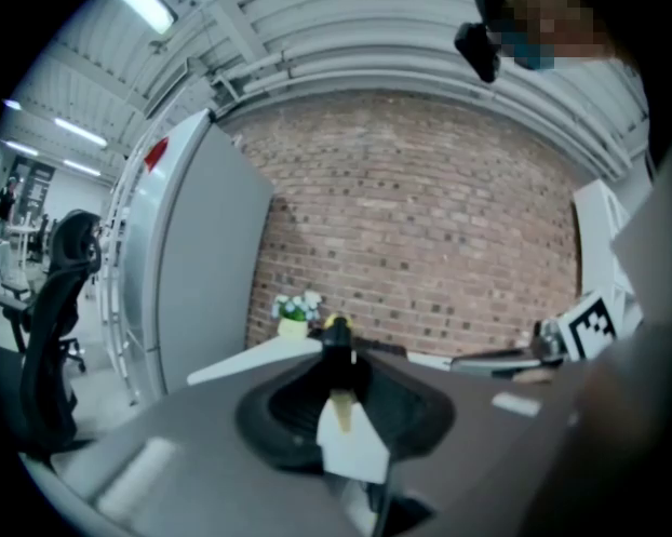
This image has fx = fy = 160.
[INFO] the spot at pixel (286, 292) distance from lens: 0.84m
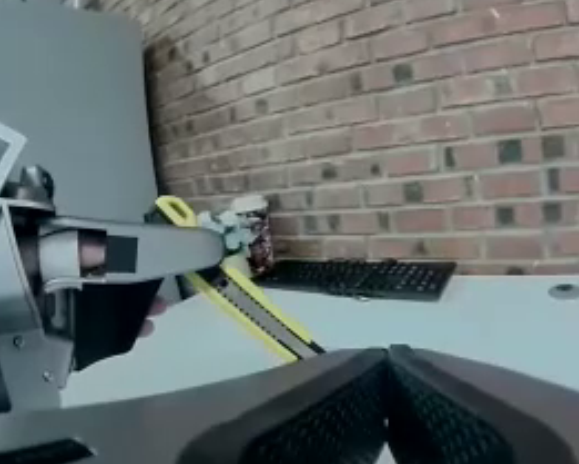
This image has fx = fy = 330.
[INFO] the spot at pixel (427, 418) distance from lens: 0.08m
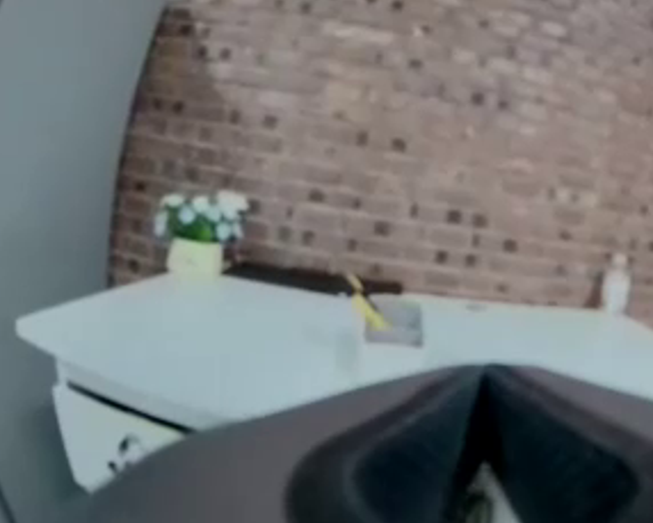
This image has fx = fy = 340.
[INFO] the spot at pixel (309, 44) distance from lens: 0.87m
